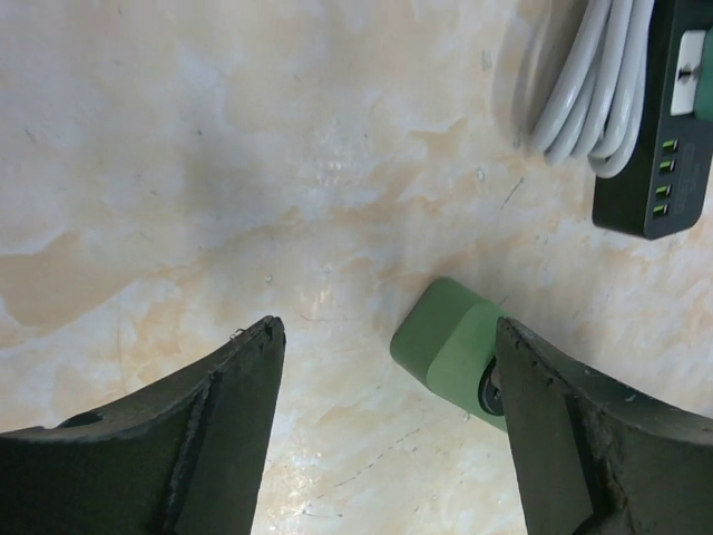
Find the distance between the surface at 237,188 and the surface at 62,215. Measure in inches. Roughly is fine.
about 2 in

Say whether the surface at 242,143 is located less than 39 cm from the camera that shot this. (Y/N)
Y

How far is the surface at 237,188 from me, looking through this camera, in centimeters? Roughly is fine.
about 17 cm

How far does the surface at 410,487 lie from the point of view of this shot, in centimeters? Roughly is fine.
about 25 cm

